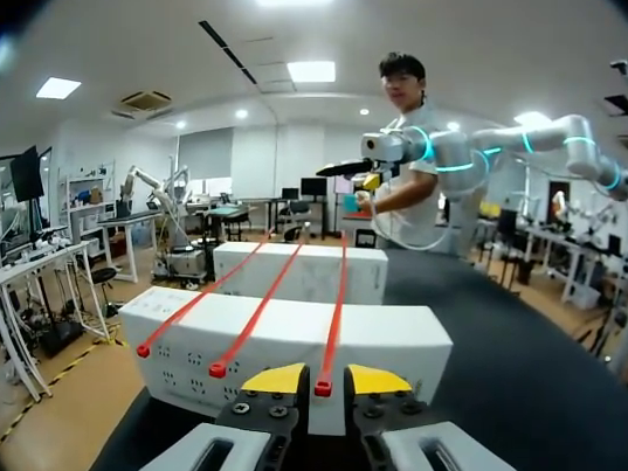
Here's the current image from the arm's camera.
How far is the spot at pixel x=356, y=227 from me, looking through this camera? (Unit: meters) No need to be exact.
1.90 m
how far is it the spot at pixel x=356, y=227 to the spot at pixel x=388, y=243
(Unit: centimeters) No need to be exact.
87 cm
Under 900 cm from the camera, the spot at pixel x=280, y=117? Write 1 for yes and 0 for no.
1
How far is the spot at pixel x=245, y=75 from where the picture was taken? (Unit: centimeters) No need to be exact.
278 cm
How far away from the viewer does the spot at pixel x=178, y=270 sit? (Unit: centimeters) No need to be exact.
240 cm
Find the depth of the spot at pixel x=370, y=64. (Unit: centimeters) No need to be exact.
249 cm
